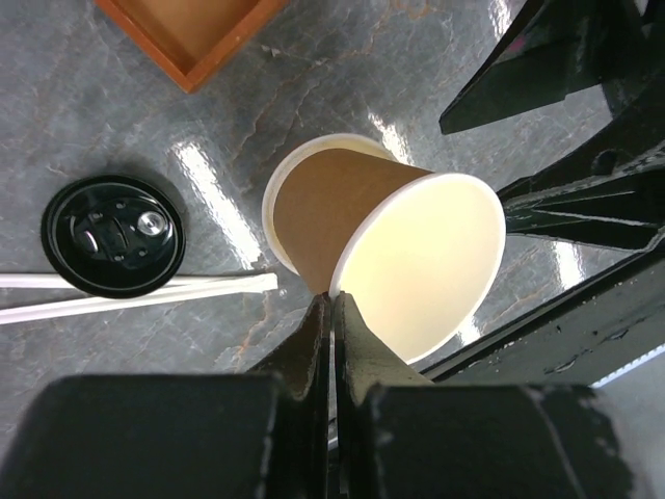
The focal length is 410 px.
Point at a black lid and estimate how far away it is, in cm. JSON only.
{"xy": [111, 229], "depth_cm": 28.8}
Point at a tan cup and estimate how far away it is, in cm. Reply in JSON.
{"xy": [400, 236], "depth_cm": 20.8}
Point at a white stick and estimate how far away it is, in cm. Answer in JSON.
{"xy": [262, 283], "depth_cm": 32.9}
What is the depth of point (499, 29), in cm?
30.7
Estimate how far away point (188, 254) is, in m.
0.32
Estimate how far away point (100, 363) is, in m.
0.33
